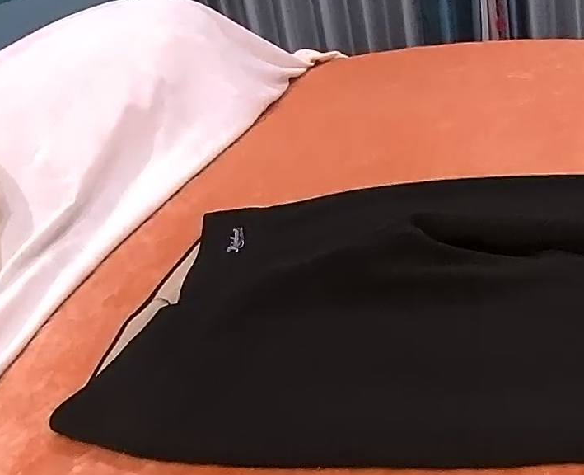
Point to the bed, then give the depth in cm. (514,124), 70.5 cm
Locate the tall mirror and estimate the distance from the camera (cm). Not in view.
In terms of distance to the camera, which is greater: the point at (64,124) or the point at (371,332)? point at (64,124)
What depth does the camera see the white sheet near (102,124) at (cm)? Just the number. 77.0
Point to the black pants, then give the depth in cm. (432,339), 32.3 cm
